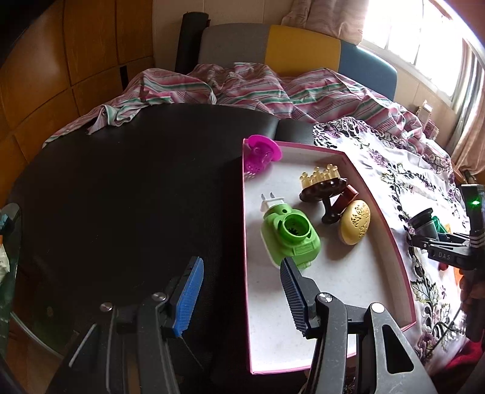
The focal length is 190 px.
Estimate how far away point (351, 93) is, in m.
0.514
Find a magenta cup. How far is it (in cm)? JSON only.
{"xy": [262, 151], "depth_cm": 25.1}
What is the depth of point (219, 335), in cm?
14.2
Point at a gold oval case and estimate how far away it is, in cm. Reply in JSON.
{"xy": [355, 223], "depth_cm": 18.3}
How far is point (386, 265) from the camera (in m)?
0.177
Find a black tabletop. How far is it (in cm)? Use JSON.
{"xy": [121, 197], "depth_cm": 23.7}
